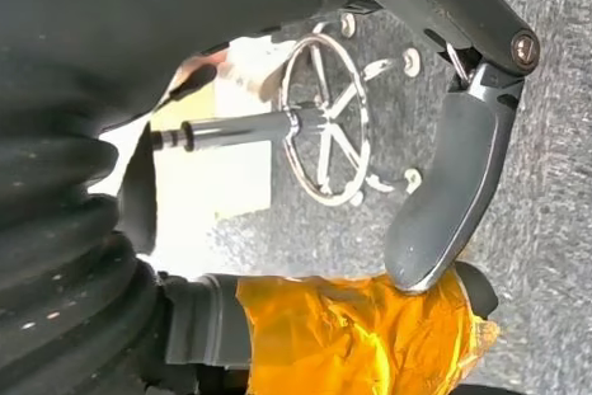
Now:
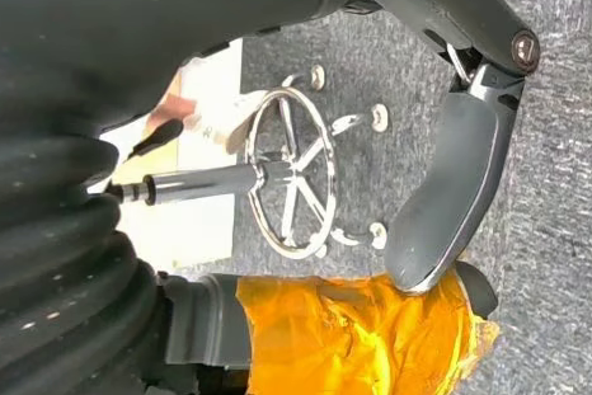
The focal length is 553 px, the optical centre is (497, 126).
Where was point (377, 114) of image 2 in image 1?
[409, 59]
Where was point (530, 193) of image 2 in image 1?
[568, 133]
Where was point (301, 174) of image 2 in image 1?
[335, 121]
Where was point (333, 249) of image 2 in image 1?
[369, 196]
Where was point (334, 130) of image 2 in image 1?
[366, 75]
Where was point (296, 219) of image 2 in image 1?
[331, 167]
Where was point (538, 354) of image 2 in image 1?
[576, 296]
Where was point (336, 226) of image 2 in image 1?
[371, 173]
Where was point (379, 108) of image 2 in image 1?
[410, 52]
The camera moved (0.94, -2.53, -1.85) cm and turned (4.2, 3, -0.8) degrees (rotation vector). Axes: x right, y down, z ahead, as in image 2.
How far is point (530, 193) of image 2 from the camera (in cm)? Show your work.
In image 1: (568, 133)
Lens distortion: small
With the camera's turn undone = (568, 133) rotated by (-4.2, -3, 0.8) degrees = (539, 174)
Shift in y = 174 − 193 = -19 px
Pixels from centre = 174 − 126 = 48 px
Depth = (focal length × move down − pixels from centre × move ahead) / shift = (553 × (-2.53) − 48 × (-1.85)) / (-19) = (-1399.09 − (-88.8)) / (-19) = -1310.29 / (-19) = 69.0 cm
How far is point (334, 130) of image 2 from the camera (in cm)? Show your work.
In image 1: (366, 75)
Lens distortion: small
With the camera's turn undone = (366, 75) rotated by (-4.2, -3, 0.8) degrees = (336, 113)
Shift in y = 113 − 130 = -17 px
Pixels from centre = 113 − 126 = -13 px
Depth = (focal length × move down − pixels from centre × move ahead) / shift = (553 × (-2.53) − (-13) × (-1.85)) / (-17) = (-1399.09 − 24.05) / (-17) = -1423.14 / (-17) = 83.7 cm
